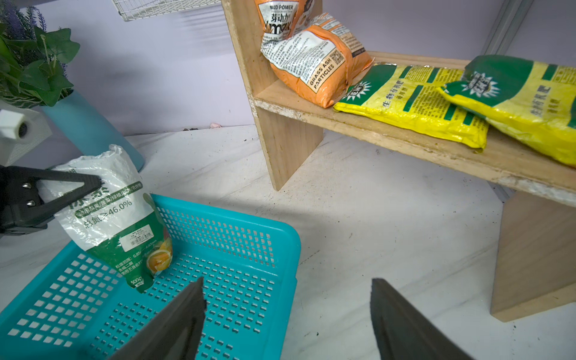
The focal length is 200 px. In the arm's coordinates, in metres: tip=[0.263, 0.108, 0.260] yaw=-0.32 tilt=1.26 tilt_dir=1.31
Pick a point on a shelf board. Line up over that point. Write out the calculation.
Shelf board: pixel (508, 164)
Spot straight below the gripper: (318, 358)
Gap right in the picture ≈ 0.174 m
Gap up in the picture ≈ 0.089 m
Picture right, in the arm's axes = (cos(yaw), sin(yaw)) = (cos(-0.32), sin(-0.32)) = (0.949, -0.315)
Picture up, in the arm's axes = (-sin(yaw), cos(yaw)) = (0.315, 0.949)
Move = gap right × picture right + gap up × picture up = 0.174 × (0.949, -0.315) + 0.089 × (0.315, 0.949) = (0.193, 0.030) m
Target = tip + move = (0.263, 0.108) + (0.193, 0.030) = (0.456, 0.138) m
Length of the move = √(0.193² + 0.030²) = 0.195 m
Lined up before the move (within 0.02 m)? 0.195 ≥ 0.02, so no
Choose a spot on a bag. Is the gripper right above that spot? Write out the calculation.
Bag: pixel (394, 95)
Spot straight below the gripper: (318, 358)
Gap right in the picture ≈ 0.113 m
Gap up in the picture ≈ 0.172 m
Picture right, in the arm's axes = (cos(yaw), sin(yaw)) = (cos(-0.32), sin(-0.32)) = (0.949, -0.315)
Picture up, in the arm's axes = (-sin(yaw), cos(yaw)) = (0.315, 0.949)
Move = gap right × picture right + gap up × picture up = 0.113 × (0.949, -0.315) + 0.172 × (0.315, 0.949) = (0.161, 0.128) m
Target = tip + move = (0.263, 0.108) + (0.161, 0.128) = (0.424, 0.236) m
Length of the move = √(0.161² + 0.128²) = 0.206 m
Lined up (within 0.02 m)? 0.206 ≥ 0.02, so no
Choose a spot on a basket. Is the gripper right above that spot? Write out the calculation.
Basket: pixel (76, 313)
Spot straight below the gripper: (318, 358)
Gap right in the picture ≈ -0.372 m
Gap up in the picture ≈ 0.051 m
Picture right, in the arm's axes = (cos(yaw), sin(yaw)) = (cos(-0.32), sin(-0.32)) = (0.949, -0.315)
Picture up, in the arm's axes = (-sin(yaw), cos(yaw)) = (0.315, 0.949)
Move = gap right × picture right + gap up × picture up = -0.372 × (0.949, -0.315) + 0.051 × (0.315, 0.949) = (-0.337, 0.166) m
Target = tip + move = (0.263, 0.108) + (-0.337, 0.166) = (-0.074, 0.274) m
Length of the move = √((-0.337)² + 0.166²) = 0.376 m
Lined up (within 0.02 m)? 0.376 ≥ 0.02, so no
